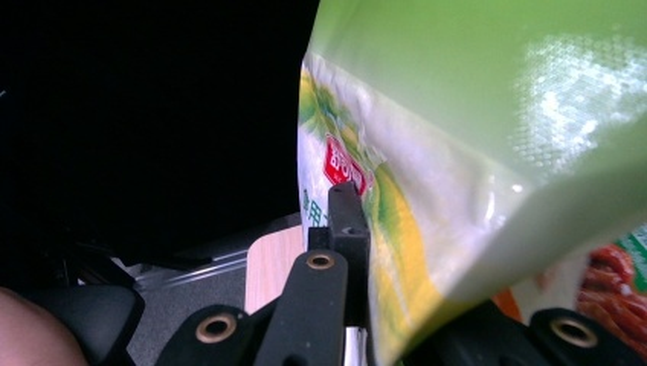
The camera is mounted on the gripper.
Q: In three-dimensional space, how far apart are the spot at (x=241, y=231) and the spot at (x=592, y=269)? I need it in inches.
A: 40.0 in
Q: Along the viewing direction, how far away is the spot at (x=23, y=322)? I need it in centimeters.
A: 28.5 cm
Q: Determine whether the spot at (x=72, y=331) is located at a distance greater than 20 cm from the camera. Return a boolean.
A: true
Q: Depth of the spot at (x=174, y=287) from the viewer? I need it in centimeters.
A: 122.7 cm
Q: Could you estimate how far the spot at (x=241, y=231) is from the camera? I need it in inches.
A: 43.9 in
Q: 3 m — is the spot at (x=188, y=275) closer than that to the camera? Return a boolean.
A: true
